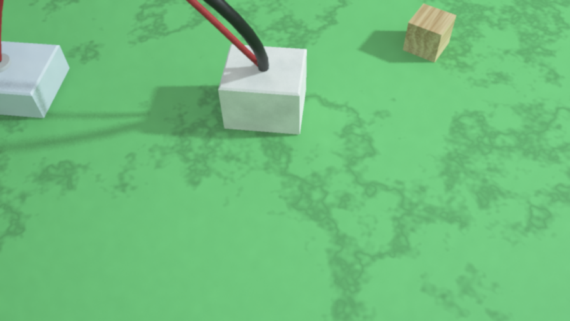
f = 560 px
Between pixel [33, 110] and pixel [506, 253], the more distant from the lens is pixel [33, 110].
Between pixel [176, 298] and pixel [222, 62], the nearer to the camera turns out to be pixel [176, 298].
The range from the camera to the cube @ [429, 32] is 64.6 cm.
Relative to the camera, pixel [4, 72] sits at a depth of 61.8 cm.
